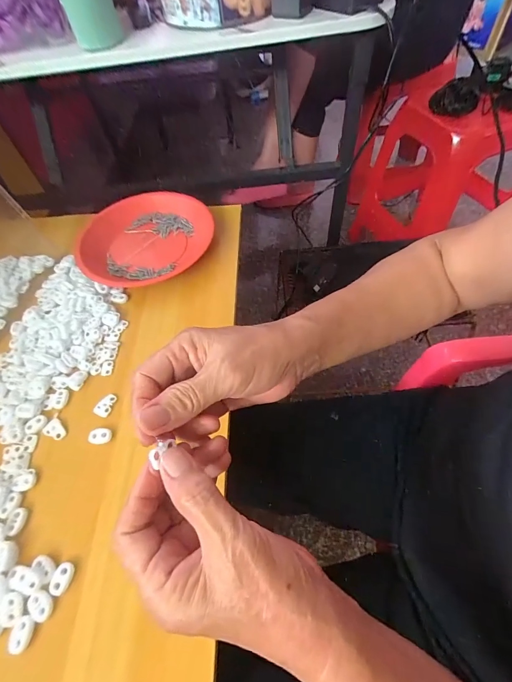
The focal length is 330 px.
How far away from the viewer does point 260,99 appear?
176.3 cm

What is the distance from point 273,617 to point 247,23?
696 mm

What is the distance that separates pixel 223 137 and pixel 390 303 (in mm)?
1498

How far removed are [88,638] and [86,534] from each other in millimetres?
73

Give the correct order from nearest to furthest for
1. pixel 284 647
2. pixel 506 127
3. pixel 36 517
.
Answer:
pixel 284 647, pixel 36 517, pixel 506 127

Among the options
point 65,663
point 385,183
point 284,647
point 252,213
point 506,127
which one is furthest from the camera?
point 252,213

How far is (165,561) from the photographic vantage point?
172mm

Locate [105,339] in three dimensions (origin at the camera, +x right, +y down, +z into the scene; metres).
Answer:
(-0.185, -0.001, 0.406)

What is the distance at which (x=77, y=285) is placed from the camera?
1.458 ft

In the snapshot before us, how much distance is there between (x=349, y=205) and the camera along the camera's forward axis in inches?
50.72

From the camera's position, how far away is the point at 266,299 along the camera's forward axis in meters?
1.12

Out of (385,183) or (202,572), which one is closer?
(202,572)

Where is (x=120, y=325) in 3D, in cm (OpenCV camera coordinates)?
(-17.0, -2.0, 41.5)

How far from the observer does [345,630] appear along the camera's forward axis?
0.554 feet

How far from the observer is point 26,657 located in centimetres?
24.7

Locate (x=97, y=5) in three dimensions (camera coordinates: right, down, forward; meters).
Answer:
(-0.221, -0.468, 0.459)

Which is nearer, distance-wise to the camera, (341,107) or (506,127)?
(506,127)

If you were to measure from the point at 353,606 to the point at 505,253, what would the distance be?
0.912ft

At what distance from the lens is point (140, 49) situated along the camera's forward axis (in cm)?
49.8

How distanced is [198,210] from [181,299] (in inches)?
6.42

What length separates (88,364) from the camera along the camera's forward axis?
38.6 centimetres

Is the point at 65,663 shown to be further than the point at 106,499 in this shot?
No

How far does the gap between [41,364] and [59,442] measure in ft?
0.32
